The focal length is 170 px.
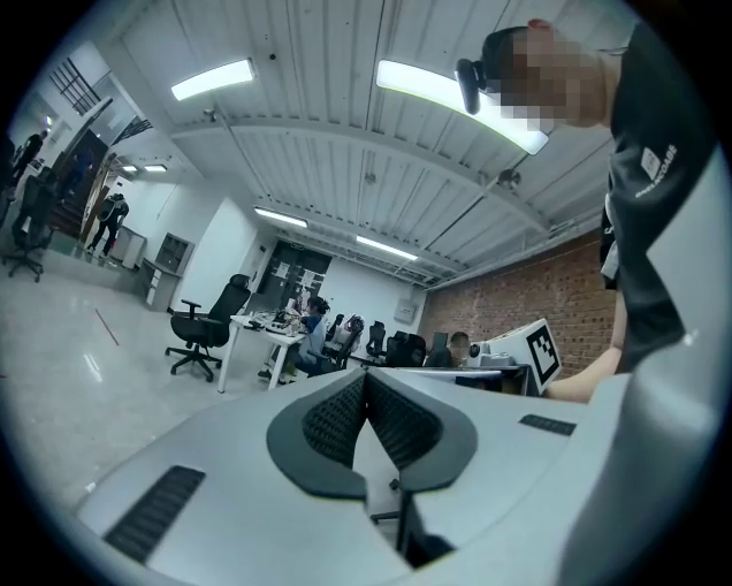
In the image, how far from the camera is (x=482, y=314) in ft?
7.923

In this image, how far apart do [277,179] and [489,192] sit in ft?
10.203

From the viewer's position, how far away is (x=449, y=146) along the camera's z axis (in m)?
1.263

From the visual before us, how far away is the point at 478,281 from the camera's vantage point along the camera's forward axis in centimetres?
276.5

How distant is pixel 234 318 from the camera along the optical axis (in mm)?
1261

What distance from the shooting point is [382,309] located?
443.0cm

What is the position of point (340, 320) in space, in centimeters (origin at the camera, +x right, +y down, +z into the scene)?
(-62.1, 66.4, 411.0)

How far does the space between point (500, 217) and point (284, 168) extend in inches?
124.99

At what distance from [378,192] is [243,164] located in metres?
2.352

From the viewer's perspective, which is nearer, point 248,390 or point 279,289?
point 248,390

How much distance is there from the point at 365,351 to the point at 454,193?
152.16 inches

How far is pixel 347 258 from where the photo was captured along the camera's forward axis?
14.395 feet

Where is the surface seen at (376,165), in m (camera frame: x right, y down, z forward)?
(0.133, -1.546, 1.810)

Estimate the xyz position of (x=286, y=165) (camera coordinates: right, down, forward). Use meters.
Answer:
(-1.204, -1.919, 2.114)

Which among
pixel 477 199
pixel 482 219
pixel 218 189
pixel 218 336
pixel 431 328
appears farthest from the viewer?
pixel 431 328

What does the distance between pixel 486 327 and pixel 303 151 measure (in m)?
3.553

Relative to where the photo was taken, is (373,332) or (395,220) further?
(373,332)

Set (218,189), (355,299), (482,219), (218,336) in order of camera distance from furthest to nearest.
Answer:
(355,299) → (218,189) → (482,219) → (218,336)

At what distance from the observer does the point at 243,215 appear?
3051 millimetres

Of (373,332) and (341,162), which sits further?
(373,332)

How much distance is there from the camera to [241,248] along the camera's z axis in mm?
3335

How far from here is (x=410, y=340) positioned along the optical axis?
2.175m

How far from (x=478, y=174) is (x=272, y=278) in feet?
15.877
